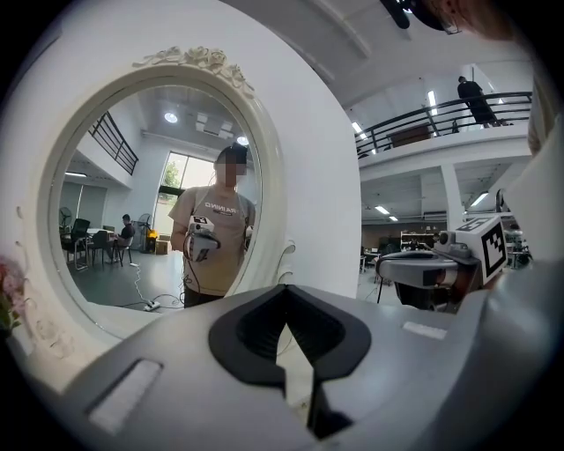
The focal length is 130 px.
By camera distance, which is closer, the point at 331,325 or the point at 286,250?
the point at 331,325

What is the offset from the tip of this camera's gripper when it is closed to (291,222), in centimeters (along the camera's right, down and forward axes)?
(1.2, -5.5, 24.3)

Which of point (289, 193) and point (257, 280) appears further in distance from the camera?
point (289, 193)

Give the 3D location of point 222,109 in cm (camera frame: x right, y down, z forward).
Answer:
(-14.5, -26.8, 24.1)

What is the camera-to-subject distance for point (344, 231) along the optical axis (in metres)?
0.553

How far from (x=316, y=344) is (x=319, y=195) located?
42.3 cm

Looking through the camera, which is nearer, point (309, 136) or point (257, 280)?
point (257, 280)

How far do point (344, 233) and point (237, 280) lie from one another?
1.574 ft

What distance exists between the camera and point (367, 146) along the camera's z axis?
8.125 ft

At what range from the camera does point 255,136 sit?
0.849 feet

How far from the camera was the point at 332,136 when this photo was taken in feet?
1.751

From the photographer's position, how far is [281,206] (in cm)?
27.2

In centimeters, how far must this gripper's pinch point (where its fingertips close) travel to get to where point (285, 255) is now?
16.9

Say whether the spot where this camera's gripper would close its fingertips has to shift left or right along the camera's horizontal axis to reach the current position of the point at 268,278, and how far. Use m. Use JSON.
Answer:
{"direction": "left", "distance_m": 0.038}

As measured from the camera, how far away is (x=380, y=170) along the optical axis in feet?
6.733

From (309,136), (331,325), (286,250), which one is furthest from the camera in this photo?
(309,136)

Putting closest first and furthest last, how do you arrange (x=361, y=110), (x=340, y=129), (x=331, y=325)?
(x=331, y=325) → (x=340, y=129) → (x=361, y=110)

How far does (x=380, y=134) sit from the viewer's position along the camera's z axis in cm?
221.6

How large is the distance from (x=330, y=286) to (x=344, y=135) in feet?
2.586

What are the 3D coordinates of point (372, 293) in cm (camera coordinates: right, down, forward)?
(212.7, 170.9, 262.9)

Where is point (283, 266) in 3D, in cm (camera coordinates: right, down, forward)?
(-0.1, 9.3, 27.6)

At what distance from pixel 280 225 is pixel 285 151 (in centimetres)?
21.4

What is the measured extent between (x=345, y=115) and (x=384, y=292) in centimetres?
394.0

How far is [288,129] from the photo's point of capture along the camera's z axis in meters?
0.350

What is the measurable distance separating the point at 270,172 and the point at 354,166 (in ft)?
2.206

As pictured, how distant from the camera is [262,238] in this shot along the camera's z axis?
0.250 m

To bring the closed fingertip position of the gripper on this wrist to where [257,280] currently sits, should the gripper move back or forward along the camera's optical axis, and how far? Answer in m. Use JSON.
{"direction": "forward", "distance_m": 0.122}
